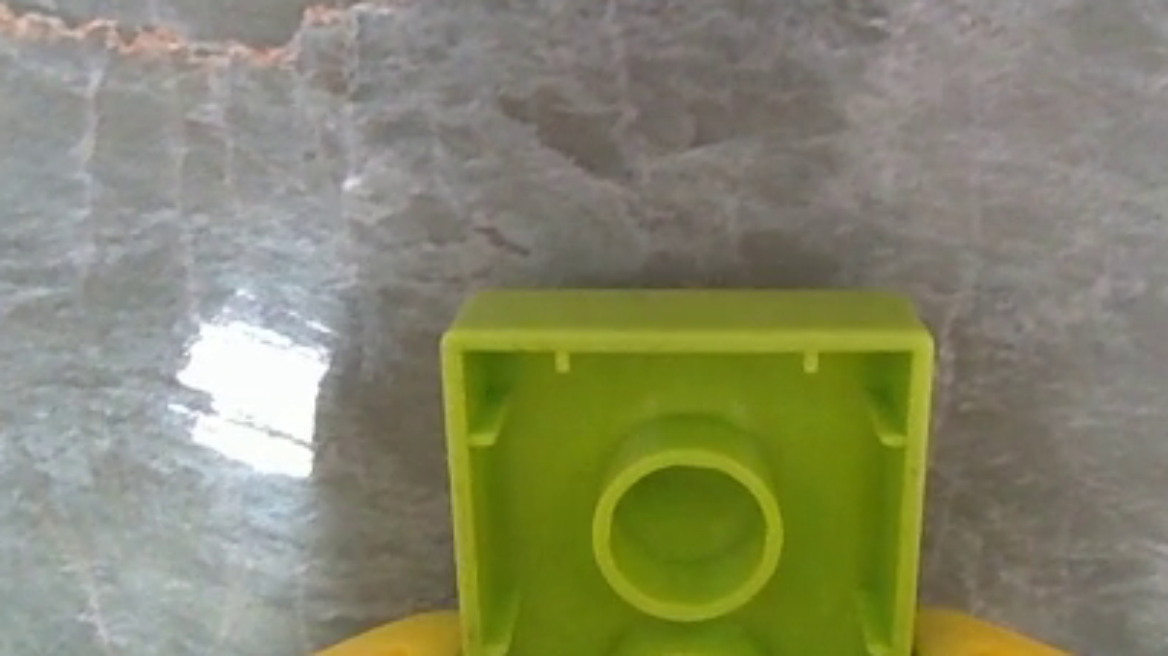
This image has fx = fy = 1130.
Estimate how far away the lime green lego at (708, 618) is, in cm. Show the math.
Real span ≈ 3.2 cm
Endpoints: (464, 618), (912, 618)
Apparent span = 912 − 464 = 448 px
Distance = focal length × real span ÷ apparent span = 1130 × 3.2 ÷ 448 = 8.1 cm
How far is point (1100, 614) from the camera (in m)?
0.094
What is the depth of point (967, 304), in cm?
8.7
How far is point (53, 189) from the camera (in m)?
0.084
